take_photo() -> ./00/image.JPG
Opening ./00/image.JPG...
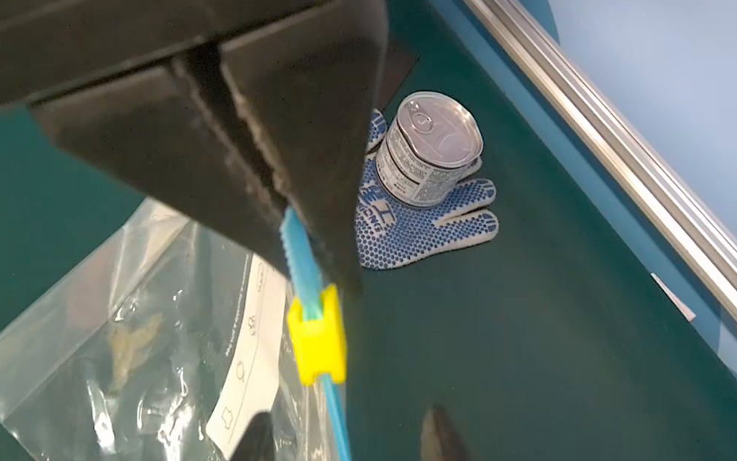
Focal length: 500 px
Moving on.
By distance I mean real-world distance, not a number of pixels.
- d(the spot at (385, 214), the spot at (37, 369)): 0.269 m
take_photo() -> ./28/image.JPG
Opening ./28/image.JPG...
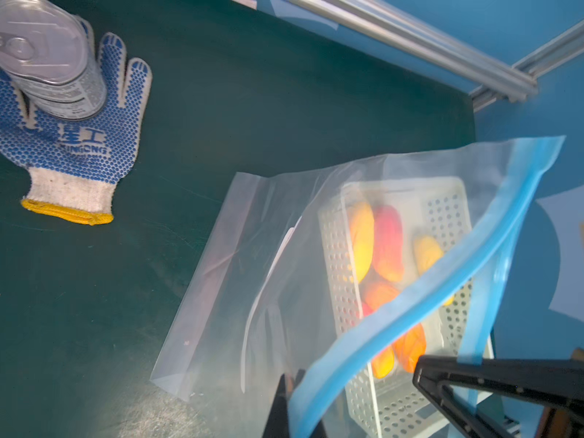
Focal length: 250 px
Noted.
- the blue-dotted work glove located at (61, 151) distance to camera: 0.263 m
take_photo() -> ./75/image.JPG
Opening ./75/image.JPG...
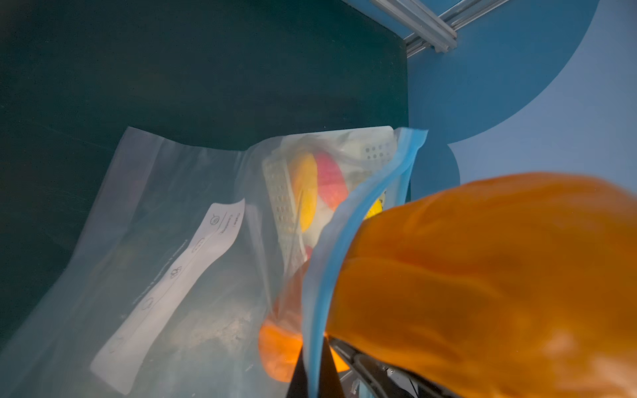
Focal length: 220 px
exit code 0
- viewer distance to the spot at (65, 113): 0.216 m
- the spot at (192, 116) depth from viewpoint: 0.280 m
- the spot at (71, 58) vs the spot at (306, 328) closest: The spot at (306, 328)
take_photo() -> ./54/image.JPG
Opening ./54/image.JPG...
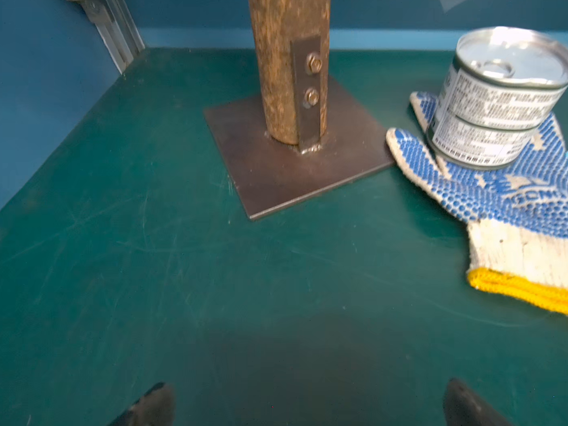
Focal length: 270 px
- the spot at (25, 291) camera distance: 0.182 m
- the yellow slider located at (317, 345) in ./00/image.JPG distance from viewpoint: 0.095 m
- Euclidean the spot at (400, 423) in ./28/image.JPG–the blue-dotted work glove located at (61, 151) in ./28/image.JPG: 0.507 m
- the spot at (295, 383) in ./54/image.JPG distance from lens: 0.131 m
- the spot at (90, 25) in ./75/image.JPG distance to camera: 0.223 m
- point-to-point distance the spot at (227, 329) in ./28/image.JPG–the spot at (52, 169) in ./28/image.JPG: 0.245 m
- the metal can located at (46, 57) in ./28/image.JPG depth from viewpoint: 0.225 m
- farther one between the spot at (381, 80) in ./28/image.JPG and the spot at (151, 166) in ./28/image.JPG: The spot at (381, 80) in ./28/image.JPG
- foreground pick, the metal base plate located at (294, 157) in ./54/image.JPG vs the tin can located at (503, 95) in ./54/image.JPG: The tin can
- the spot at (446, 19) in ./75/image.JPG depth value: 0.474 m
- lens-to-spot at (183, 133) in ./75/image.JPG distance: 0.275 m
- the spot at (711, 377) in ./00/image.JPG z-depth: 0.468 m
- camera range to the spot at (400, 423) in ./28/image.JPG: 0.311 m
